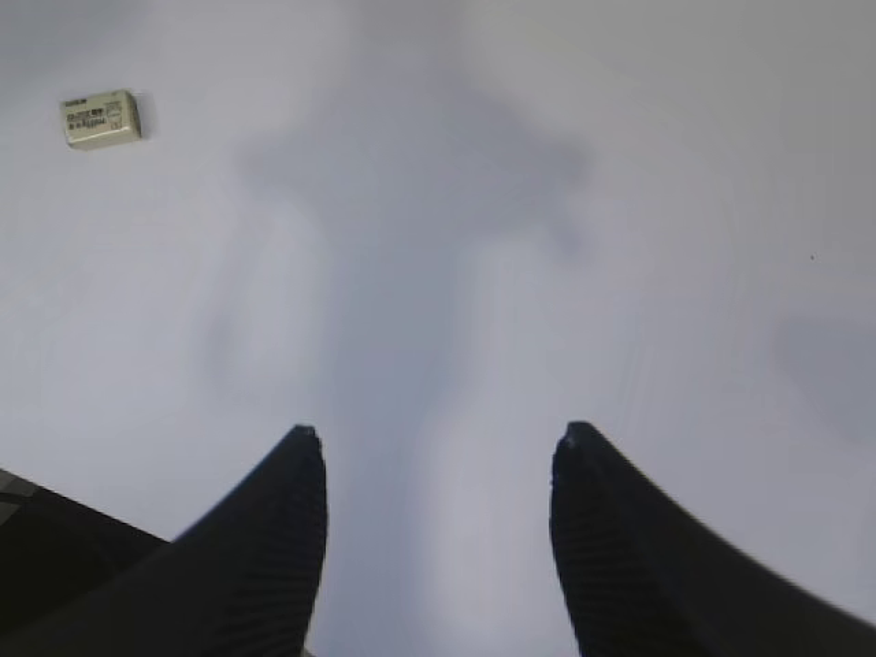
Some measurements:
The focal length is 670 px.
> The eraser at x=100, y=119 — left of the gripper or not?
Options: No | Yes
Yes
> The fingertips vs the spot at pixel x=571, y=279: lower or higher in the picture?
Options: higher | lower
lower
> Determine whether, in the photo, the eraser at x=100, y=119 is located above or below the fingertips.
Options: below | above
above
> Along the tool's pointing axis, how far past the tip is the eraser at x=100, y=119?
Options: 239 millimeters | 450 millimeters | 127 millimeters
239 millimeters
